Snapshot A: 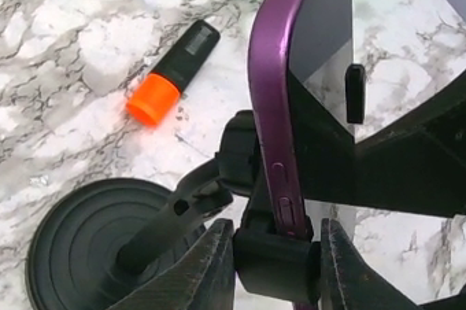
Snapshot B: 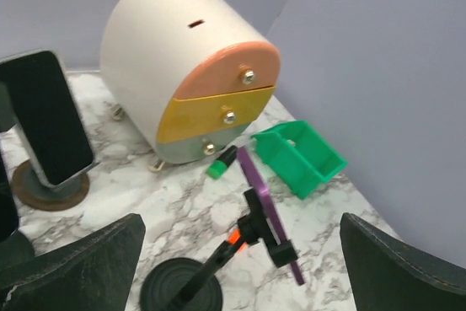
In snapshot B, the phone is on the left.
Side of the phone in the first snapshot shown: right.
